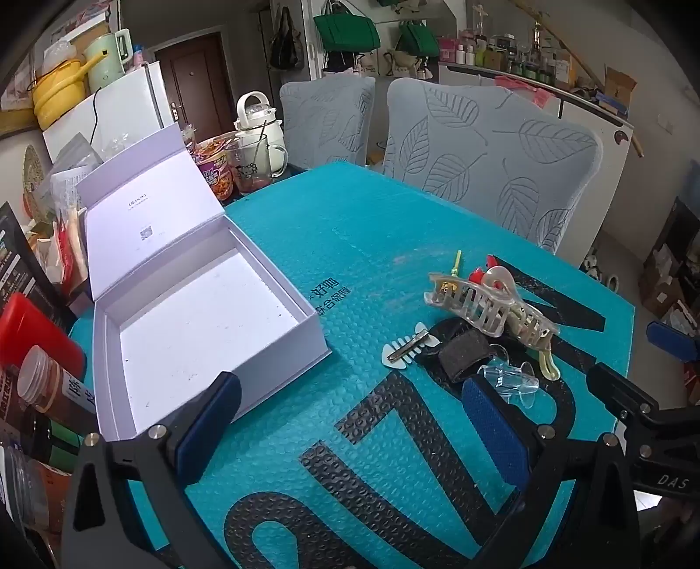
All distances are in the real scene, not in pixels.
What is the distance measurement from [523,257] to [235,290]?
1.186ft

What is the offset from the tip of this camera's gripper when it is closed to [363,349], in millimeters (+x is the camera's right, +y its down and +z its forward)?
(13, 13, 106)

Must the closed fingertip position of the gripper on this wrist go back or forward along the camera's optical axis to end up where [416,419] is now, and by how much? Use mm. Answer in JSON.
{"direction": "forward", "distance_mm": 60}

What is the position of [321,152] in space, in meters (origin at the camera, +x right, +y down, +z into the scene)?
(-0.084, -0.446, 0.749)

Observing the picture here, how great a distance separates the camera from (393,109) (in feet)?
1.526

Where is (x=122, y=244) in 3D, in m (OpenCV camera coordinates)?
(-0.313, -0.072, 0.268)

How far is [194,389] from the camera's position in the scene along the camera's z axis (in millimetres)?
215

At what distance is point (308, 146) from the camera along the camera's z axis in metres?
0.780

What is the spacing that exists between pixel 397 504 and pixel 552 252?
0.465m

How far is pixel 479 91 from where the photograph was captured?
380mm

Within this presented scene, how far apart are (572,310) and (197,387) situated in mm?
408

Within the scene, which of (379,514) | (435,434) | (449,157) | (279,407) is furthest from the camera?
(449,157)

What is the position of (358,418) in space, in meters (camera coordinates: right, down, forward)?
(0.007, 0.096, 0.196)

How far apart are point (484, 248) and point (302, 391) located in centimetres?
27.3

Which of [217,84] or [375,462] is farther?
[217,84]

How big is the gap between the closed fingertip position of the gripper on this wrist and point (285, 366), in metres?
0.091

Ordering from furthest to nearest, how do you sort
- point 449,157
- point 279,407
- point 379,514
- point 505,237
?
1. point 449,157
2. point 505,237
3. point 279,407
4. point 379,514

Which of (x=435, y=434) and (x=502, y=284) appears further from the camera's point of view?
(x=502, y=284)

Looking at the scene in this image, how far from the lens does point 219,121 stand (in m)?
2.844

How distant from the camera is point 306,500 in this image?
0.504 ft

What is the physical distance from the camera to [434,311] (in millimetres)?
257

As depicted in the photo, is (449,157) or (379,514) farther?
(449,157)

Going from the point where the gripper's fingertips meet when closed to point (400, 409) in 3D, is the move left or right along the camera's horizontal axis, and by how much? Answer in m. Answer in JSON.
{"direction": "right", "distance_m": 0.041}

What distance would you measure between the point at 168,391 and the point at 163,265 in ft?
0.543

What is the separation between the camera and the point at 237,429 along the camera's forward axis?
0.192m

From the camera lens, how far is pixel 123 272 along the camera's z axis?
0.253 m

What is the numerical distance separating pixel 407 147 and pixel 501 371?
482mm
